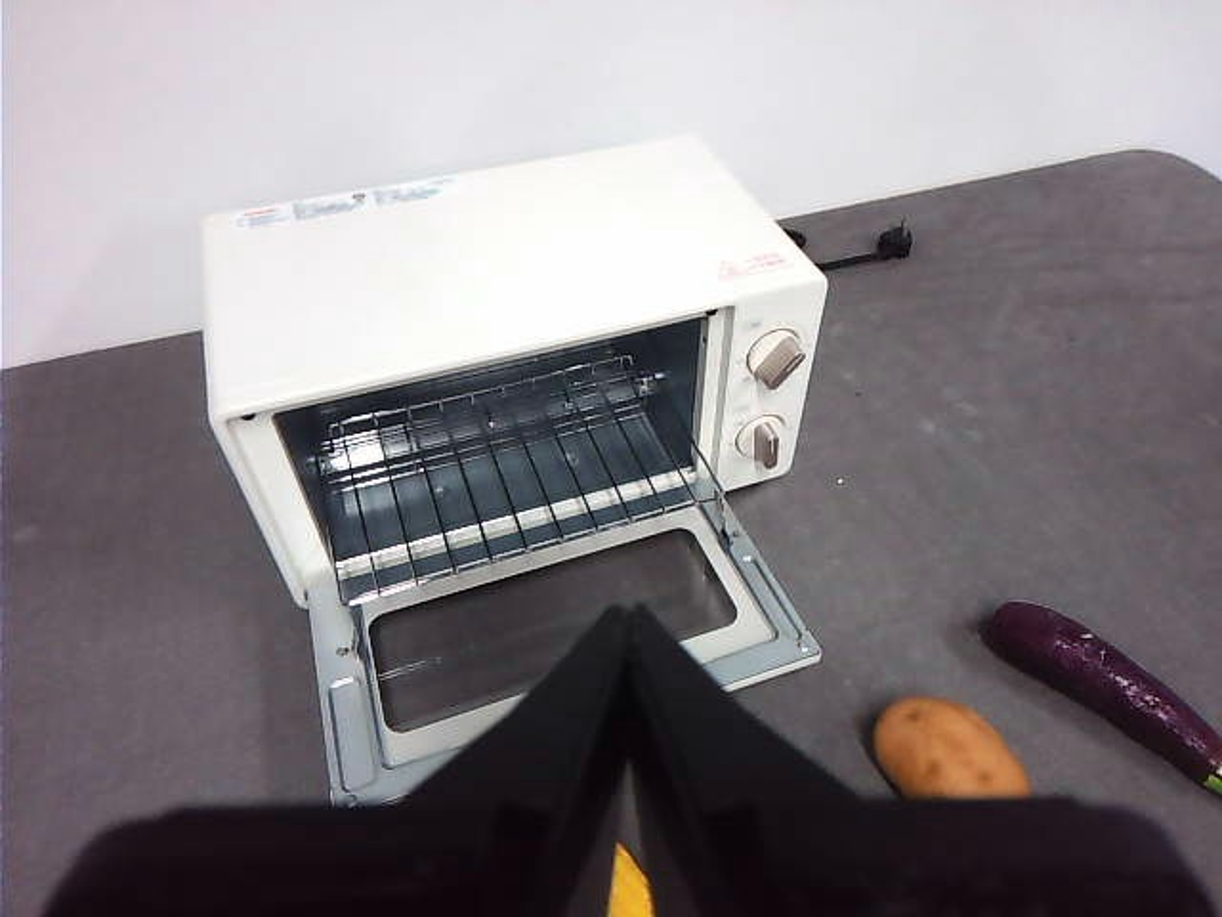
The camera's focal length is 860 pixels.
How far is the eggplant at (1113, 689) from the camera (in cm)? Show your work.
True size ≈ 3.8 cm
Endpoints: (1098, 714), (1131, 661)
Apparent size = √((1131 − 1098)² + (714 − 661)²) = 62 px
Distance = focal length × true size / apparent size = 860 × 3.8 / 62 = 52.7 cm
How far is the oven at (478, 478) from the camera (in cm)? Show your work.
True size ≈ 36.0 cm
Endpoints: (253, 515), (801, 426)
Apparent size = √((801 − 253)² + (515 − 426)²) = 555 px
Distance = focal length × true size / apparent size = 860 × 36.0 / 555 = 55.8 cm
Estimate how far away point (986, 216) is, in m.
0.953
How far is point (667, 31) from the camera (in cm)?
77.5
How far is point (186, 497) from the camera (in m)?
0.669
